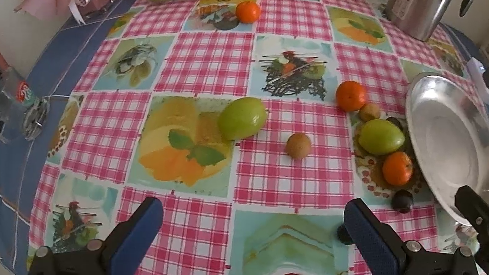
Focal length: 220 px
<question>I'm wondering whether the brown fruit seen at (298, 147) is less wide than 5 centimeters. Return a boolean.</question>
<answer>True</answer>
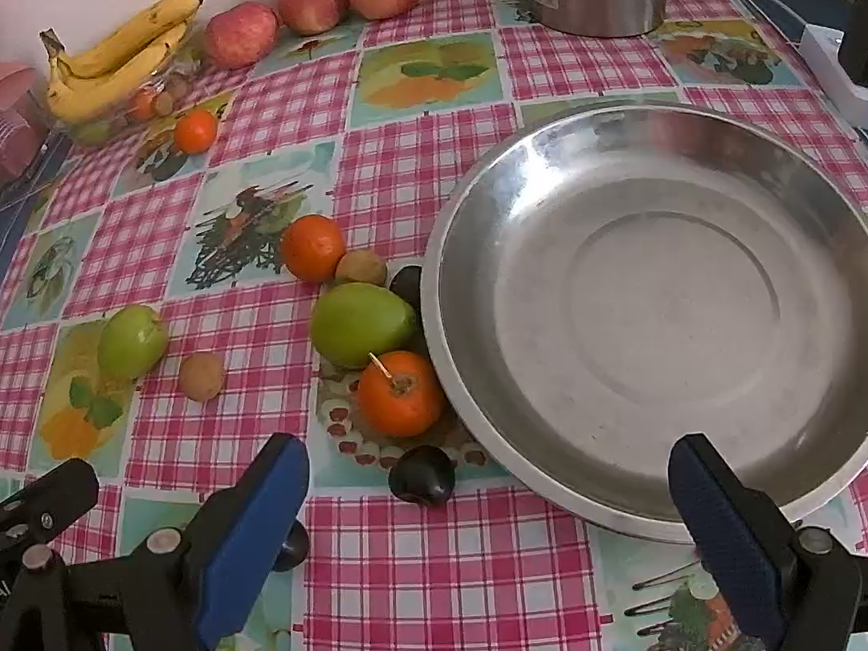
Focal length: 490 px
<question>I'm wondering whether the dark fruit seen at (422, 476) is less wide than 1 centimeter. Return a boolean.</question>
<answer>False</answer>
